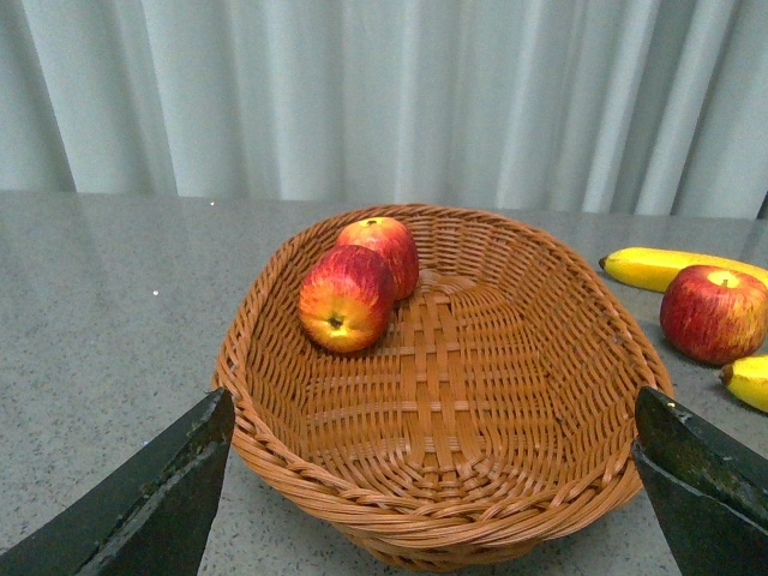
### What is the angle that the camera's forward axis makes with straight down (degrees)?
61°

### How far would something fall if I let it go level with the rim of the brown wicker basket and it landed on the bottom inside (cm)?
5.8 centimetres

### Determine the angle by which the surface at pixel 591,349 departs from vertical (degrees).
33°

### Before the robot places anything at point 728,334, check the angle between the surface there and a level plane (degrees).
84°

